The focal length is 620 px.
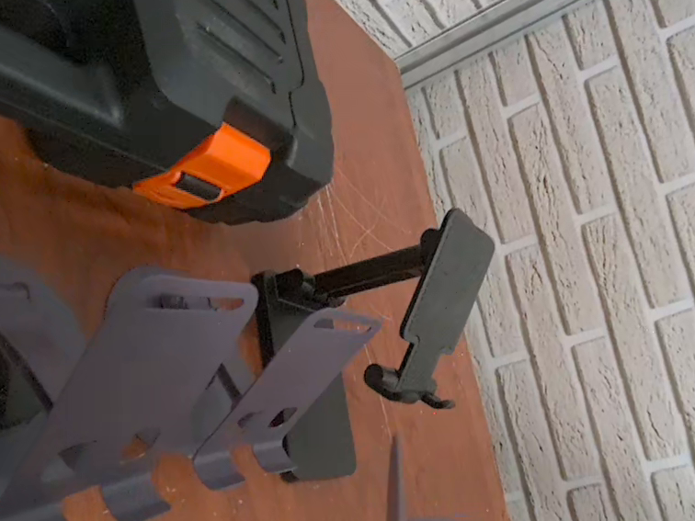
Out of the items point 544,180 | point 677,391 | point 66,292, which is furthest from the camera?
point 544,180

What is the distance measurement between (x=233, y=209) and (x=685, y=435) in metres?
0.520

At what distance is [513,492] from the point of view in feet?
2.186

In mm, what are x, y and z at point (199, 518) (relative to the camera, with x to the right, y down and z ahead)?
(-64, 108, 272)

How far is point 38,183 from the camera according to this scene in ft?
0.866

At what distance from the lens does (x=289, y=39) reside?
31.9 cm

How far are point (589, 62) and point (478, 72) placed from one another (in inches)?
5.18

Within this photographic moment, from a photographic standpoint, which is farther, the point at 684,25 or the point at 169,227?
the point at 684,25

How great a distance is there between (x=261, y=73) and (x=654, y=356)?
521 millimetres

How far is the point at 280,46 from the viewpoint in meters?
0.308

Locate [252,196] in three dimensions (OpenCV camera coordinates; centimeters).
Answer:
(-4.3, -2.7, 30.8)

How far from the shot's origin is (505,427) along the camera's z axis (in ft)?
2.241

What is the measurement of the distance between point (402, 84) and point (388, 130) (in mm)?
163

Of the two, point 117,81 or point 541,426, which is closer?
point 117,81

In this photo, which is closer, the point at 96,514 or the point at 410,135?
the point at 96,514

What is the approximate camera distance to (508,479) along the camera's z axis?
672 millimetres

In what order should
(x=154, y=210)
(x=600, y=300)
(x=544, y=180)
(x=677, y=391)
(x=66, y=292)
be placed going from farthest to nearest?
(x=544, y=180) → (x=600, y=300) → (x=677, y=391) → (x=154, y=210) → (x=66, y=292)

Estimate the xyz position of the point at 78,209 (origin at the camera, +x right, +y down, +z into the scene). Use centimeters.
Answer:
(-11.0, -1.8, 27.6)

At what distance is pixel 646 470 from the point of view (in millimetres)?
601

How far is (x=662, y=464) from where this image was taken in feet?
1.950

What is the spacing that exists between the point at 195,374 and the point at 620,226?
57.8 cm

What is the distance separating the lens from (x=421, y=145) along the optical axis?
0.797 metres
